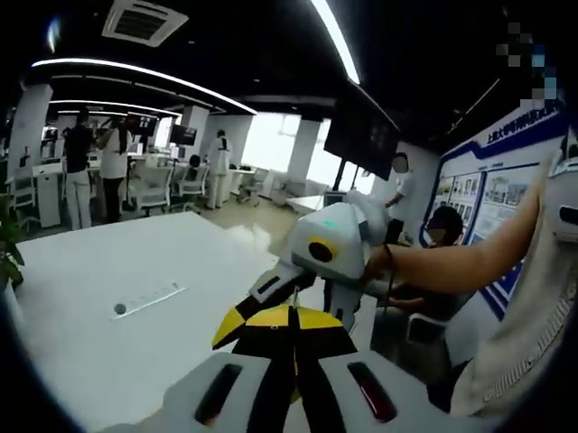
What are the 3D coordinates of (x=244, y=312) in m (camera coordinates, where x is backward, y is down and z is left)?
(-0.167, 0.094, 0.048)

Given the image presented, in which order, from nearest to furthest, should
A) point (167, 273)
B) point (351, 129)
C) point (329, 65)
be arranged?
point (167, 273) → point (351, 129) → point (329, 65)

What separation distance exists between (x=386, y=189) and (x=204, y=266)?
416.1 cm

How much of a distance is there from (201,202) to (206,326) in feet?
12.492

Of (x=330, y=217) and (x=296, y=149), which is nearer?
(x=330, y=217)

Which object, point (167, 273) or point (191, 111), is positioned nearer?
point (167, 273)

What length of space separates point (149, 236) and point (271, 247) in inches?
82.51

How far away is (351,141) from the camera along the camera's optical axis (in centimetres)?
77.0

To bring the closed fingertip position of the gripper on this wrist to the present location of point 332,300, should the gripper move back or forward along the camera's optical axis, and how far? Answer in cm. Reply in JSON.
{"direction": "forward", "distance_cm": 4.2}

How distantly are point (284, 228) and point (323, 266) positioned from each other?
349.1 centimetres

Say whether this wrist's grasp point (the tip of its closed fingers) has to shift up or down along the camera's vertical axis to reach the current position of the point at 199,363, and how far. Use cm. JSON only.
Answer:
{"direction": "down", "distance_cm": 27.2}

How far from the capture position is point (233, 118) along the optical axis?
554.2 cm

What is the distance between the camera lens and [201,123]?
5.563 meters

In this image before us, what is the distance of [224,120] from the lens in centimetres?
566.7

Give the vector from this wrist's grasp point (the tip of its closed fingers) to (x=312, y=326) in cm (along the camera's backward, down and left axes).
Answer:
(4.7, 0.0, -1.2)

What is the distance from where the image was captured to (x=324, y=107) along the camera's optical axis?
3.910m

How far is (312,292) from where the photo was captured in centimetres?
67.7

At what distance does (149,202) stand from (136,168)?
0.705 meters

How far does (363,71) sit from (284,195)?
11.229ft

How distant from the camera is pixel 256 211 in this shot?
13.959 feet

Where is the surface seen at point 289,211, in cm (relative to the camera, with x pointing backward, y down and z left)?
(-494.8, -13.0, 8.8)

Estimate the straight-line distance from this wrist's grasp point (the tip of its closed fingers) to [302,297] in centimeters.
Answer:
57.0

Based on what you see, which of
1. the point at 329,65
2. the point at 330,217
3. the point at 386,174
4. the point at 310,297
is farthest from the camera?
the point at 329,65

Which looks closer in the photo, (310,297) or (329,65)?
(310,297)

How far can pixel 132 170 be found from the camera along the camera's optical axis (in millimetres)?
2221

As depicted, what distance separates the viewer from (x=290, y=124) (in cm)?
494.5

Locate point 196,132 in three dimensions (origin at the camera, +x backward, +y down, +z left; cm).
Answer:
(-314.3, -165.4, 188.9)
